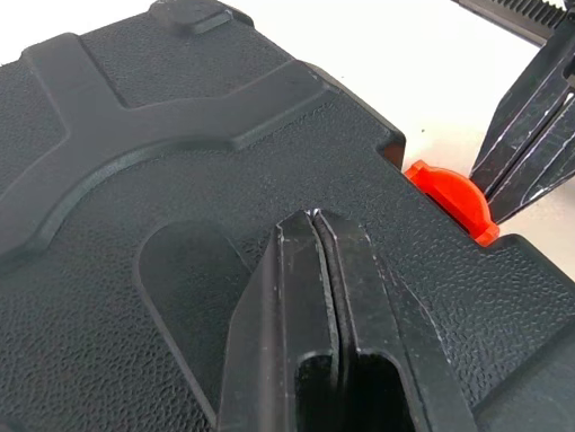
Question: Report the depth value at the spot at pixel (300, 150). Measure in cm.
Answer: 12.5

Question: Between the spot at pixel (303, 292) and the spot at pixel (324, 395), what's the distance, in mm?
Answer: 14

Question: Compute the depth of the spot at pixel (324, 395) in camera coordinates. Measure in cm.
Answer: 6.0

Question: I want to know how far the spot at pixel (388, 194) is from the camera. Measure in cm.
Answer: 11.5

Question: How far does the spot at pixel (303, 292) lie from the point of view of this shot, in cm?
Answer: 6.5

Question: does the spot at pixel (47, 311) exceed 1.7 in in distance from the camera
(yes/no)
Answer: yes

